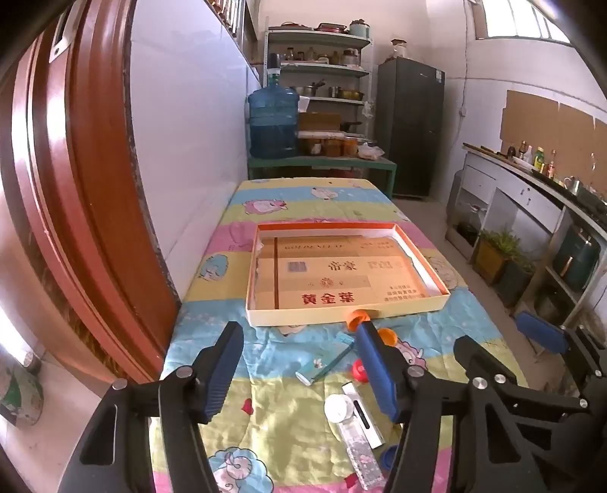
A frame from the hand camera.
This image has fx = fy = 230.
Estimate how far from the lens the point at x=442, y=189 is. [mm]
About 2041 millimetres
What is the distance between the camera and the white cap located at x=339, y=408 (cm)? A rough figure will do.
About 19 centimetres
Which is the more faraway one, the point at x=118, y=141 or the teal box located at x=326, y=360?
The teal box located at x=326, y=360
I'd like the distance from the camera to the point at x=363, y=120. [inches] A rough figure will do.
About 75 inches
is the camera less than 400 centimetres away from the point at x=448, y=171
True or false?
True
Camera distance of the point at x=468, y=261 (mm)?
About 1267 millimetres
